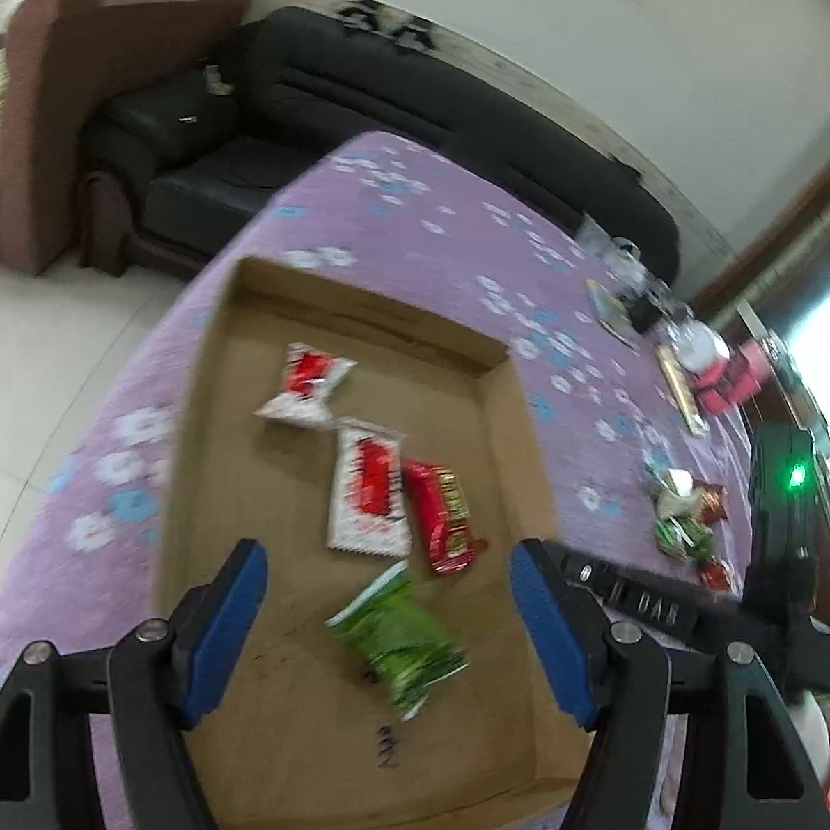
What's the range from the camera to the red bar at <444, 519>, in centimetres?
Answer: The red bar at <444, 519> sits 22 cm from the camera.
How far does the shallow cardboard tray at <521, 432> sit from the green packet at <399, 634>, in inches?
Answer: Taking depth into account, the green packet at <399, 634> and the shallow cardboard tray at <521, 432> are 6 in apart.
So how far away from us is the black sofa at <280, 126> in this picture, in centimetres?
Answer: The distance from the camera to the black sofa at <280, 126> is 107 cm.
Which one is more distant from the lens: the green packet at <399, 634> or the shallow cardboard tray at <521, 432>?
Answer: Between the green packet at <399, 634> and the shallow cardboard tray at <521, 432>, the more distant from the lens is the shallow cardboard tray.
